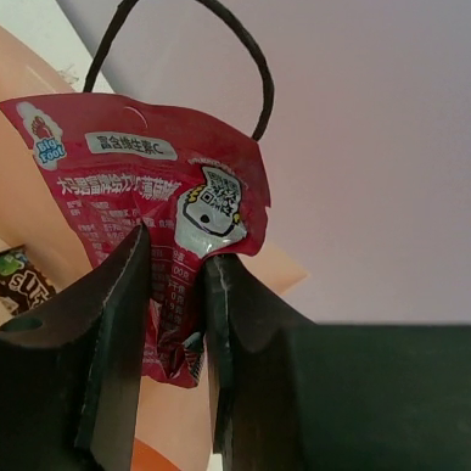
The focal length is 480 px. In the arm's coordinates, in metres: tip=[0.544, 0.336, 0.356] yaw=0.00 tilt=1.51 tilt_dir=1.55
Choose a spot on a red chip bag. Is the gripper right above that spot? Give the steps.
Red chip bag: at (123, 163)
Spot straight below the gripper: (178, 239)
Offset right in the image ≈ -0.025 m
Offset up in the image ≈ 0.006 m
Image right, in the arm's axes = (cos(yaw), sin(yaw)) = (cos(0.00), sin(0.00)) = (1.000, 0.000)
Image up, in the arm's axes = (-sin(yaw), cos(yaw)) = (0.000, 1.000)
Move = offset right × image right + offset up × image up = -0.025 × (1.000, 0.000) + 0.006 × (0.000, 1.000) = (-0.025, 0.006) m
Target = tip + move = (0.544, 0.336) + (-0.025, 0.006) = (0.519, 0.342) m
Length of the move = √((-0.025)² + 0.006²) = 0.026 m
Lined up (within 0.02 m)? 0.026 ≥ 0.02, so no
